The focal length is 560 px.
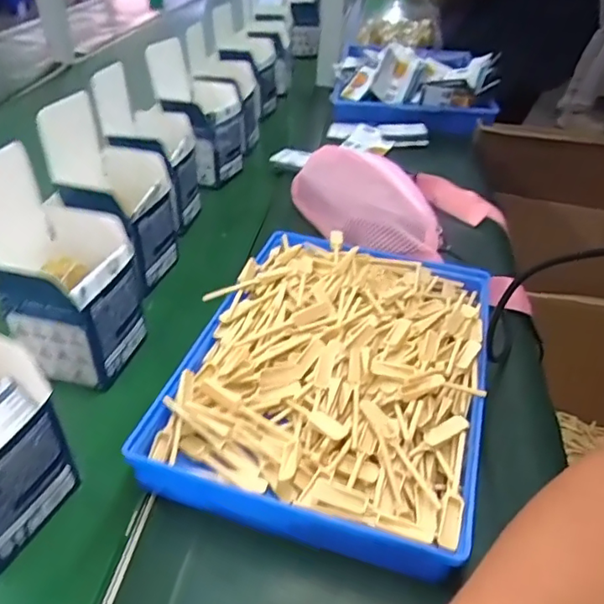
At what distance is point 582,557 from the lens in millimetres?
297

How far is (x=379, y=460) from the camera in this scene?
386mm

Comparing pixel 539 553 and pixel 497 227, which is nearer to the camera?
pixel 539 553

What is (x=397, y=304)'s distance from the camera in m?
0.501

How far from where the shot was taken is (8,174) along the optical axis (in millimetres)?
466

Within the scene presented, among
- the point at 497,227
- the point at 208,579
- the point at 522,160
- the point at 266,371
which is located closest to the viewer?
the point at 208,579

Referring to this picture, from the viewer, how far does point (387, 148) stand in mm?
922

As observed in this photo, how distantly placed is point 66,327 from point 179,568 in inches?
8.04

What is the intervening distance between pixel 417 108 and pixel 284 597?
0.805 meters

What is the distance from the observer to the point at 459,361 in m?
0.473

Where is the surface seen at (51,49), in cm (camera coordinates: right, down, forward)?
(-51.9, -52.4, 115.9)

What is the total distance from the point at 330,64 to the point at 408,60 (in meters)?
0.207

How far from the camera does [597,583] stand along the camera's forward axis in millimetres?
286

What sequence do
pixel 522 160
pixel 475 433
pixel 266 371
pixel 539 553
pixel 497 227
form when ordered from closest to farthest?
1. pixel 539 553
2. pixel 475 433
3. pixel 266 371
4. pixel 497 227
5. pixel 522 160

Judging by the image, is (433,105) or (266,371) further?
(433,105)

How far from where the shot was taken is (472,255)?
75.8cm

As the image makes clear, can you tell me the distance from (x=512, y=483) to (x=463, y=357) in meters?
0.110

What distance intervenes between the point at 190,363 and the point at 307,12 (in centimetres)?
124.7

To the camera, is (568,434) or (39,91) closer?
(568,434)

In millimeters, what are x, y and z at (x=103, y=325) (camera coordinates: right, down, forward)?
(-162, 19, 457)

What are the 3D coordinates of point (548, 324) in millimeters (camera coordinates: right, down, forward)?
(404, 37, 918)

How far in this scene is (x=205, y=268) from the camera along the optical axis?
826mm

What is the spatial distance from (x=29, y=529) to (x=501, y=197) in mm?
952
